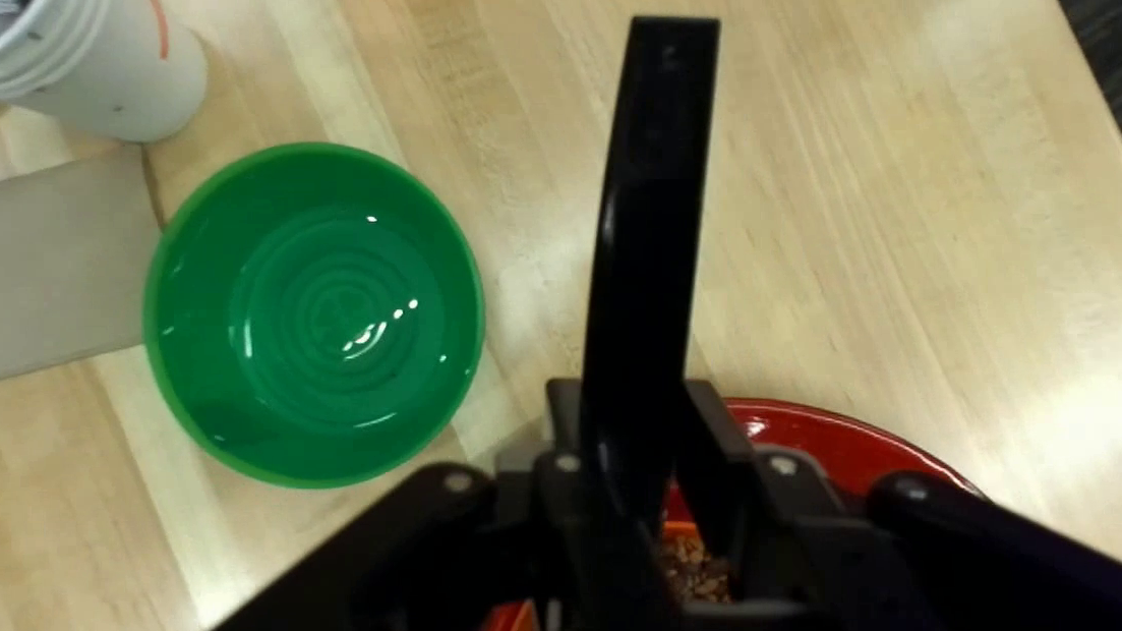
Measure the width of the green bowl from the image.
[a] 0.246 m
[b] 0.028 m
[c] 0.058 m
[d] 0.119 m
[d] 0.119 m
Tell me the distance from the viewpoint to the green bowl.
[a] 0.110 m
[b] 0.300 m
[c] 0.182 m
[b] 0.300 m
